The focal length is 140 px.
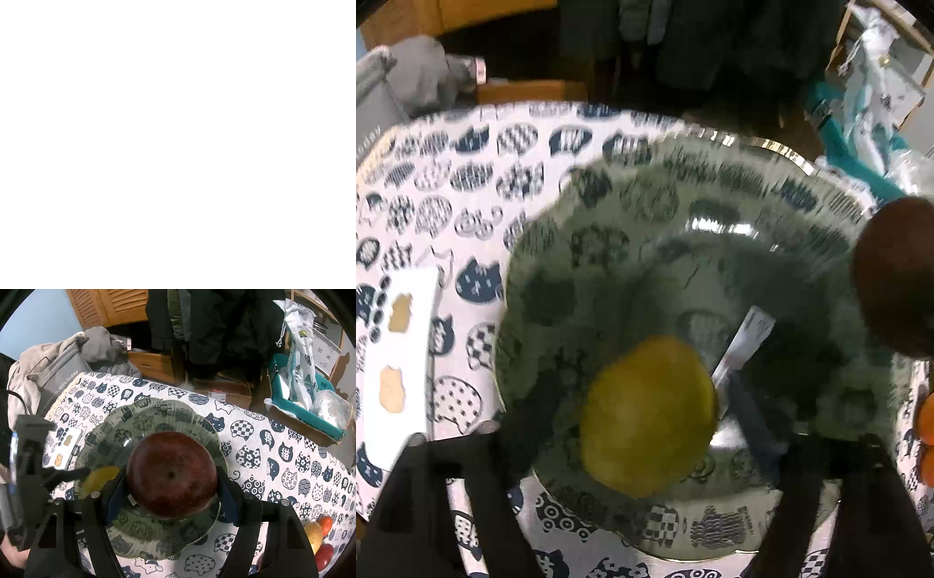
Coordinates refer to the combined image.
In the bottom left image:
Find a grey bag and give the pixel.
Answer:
(59, 376)

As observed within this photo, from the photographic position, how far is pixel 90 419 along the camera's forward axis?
0.988ft

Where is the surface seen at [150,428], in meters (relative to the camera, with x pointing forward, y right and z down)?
(0.259, -0.040, -0.009)

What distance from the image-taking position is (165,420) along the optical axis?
25.6cm

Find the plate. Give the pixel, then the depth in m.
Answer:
(173, 409), 0.256 m

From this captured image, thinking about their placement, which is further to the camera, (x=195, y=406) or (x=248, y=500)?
(x=195, y=406)

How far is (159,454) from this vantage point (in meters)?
0.09

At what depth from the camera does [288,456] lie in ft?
0.57

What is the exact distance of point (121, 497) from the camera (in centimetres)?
8.6

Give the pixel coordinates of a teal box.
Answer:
(306,413)

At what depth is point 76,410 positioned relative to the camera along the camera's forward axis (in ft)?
1.06

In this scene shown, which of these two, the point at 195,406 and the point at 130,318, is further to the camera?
the point at 130,318

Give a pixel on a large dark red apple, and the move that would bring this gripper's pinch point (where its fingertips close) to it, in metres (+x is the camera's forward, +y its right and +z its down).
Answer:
(171, 476), offset (-0.046, -0.002, -0.009)

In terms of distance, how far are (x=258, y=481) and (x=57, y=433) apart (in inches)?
18.99

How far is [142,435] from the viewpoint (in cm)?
25.7

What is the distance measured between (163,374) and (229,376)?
369 millimetres

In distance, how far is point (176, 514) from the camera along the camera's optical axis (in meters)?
0.08

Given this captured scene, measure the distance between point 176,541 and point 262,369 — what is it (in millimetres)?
604

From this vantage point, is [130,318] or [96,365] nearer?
[130,318]

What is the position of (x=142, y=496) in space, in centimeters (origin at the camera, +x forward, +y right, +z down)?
(8.4, -2.0, 4.3)

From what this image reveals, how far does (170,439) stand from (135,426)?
188 millimetres
